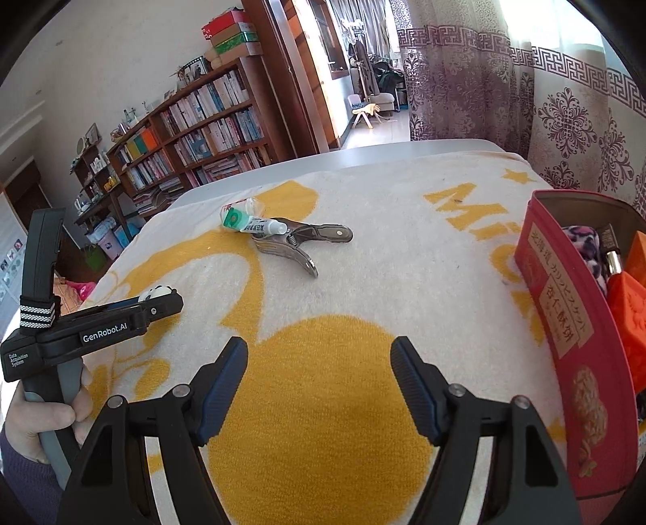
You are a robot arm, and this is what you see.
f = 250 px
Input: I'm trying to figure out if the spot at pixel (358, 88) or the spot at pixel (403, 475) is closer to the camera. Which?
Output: the spot at pixel (403, 475)
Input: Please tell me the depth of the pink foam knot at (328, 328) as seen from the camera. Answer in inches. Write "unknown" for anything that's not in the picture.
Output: unknown
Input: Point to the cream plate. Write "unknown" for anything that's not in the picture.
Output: unknown
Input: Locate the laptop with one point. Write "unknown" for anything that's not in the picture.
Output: unknown
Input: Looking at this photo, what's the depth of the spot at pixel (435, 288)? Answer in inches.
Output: 6.5 inches
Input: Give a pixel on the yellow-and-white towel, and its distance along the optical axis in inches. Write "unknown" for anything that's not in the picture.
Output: (363, 282), 7.4 inches
